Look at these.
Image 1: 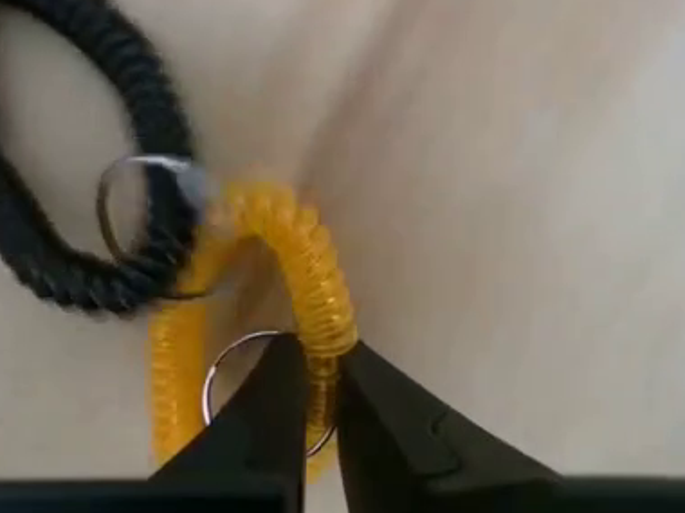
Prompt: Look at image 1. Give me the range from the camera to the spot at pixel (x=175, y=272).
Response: 97mm

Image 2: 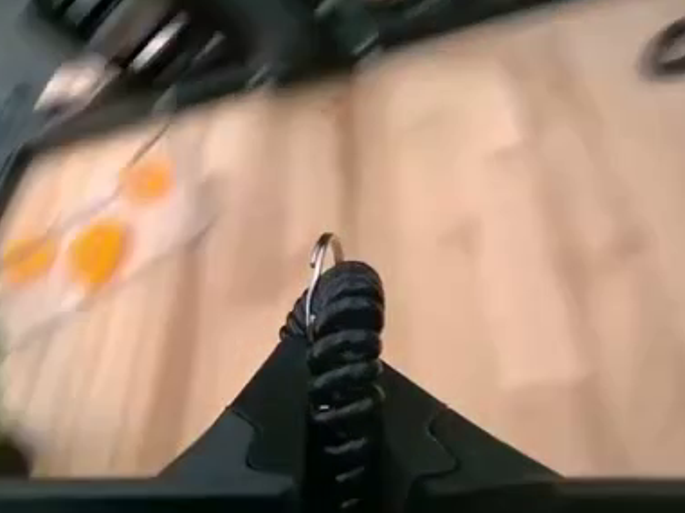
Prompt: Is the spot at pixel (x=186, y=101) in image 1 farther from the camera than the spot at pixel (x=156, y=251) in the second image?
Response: No

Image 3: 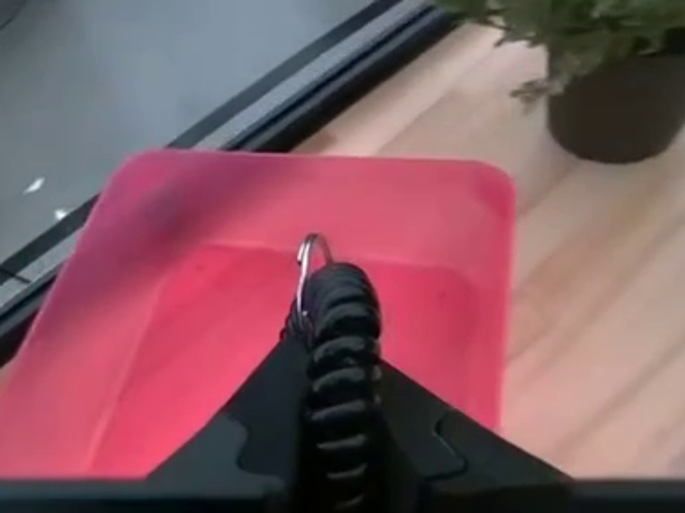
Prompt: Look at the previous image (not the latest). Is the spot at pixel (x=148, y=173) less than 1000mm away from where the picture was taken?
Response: Yes

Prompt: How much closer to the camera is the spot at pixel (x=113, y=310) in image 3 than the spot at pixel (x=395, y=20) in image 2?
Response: 268mm

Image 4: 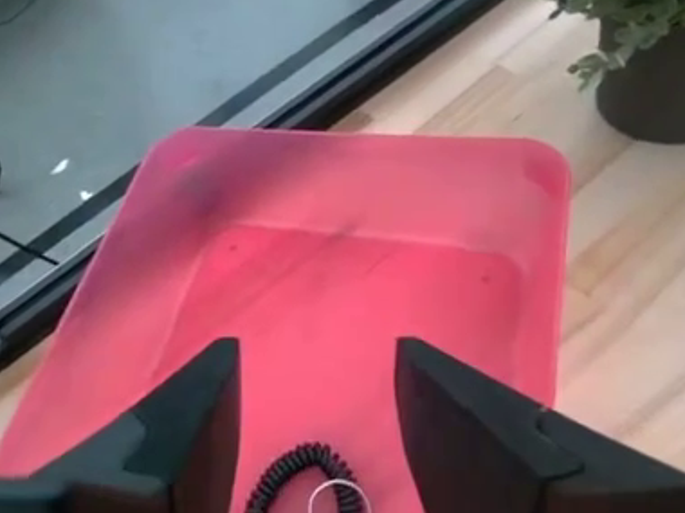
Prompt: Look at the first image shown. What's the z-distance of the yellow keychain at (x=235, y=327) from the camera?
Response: 109mm

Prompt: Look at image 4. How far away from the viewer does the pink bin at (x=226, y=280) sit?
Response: 309mm

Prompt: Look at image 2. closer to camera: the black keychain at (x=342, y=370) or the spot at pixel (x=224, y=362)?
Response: The black keychain at (x=342, y=370)

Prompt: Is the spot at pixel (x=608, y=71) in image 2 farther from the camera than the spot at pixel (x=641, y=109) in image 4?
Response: Yes

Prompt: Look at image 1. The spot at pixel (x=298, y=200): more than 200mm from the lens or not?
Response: No

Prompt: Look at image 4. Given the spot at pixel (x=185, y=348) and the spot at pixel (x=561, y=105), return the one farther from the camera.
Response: The spot at pixel (x=561, y=105)

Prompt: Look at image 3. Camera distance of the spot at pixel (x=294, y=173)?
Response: 275mm

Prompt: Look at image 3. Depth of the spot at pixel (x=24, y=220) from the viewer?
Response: 1539mm

